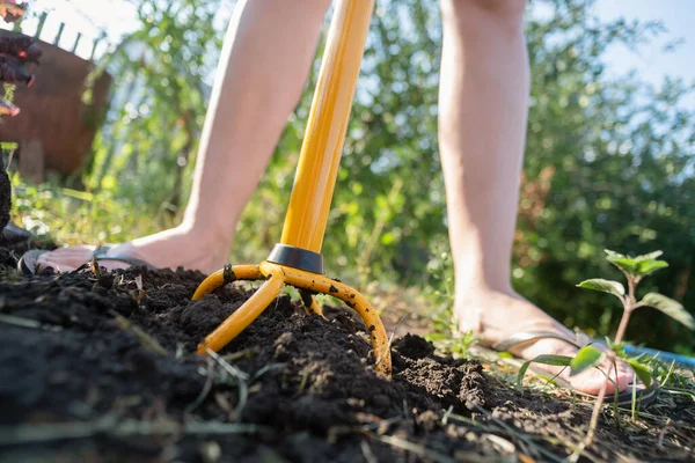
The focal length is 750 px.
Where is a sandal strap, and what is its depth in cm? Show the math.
Position in the image: (531, 338)
Edge pixels: (491, 346), (578, 339)
Span in the image = √((578 − 491)² + (346 − 339)²) = 87 px
Real span ≈ 10.1 cm
Depth = focal length × real span / span in the image = 750 × 10.1 / 87 = 87.1 cm
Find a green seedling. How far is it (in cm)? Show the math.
Position in the image: (614, 347)
Edge pixels: (570, 458), (658, 252)
Span in the image = √((658 − 570)² + (458 − 252)²) = 224 px
Real span ≈ 18.3 cm
Depth = focal length × real span / span in the image = 750 × 18.3 / 224 = 61.3 cm
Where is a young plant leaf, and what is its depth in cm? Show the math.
Position in the image: (544, 361)
Edge pixels: (517, 375), (570, 357)
Span in the image = √((570 − 517)² + (375 − 357)²) = 56 px
Real span ≈ 5.3 cm
Depth = focal length × real span / span in the image = 750 × 5.3 / 56 = 71.0 cm
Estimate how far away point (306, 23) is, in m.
0.93
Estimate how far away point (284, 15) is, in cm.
91.4
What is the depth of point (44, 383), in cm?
44.8
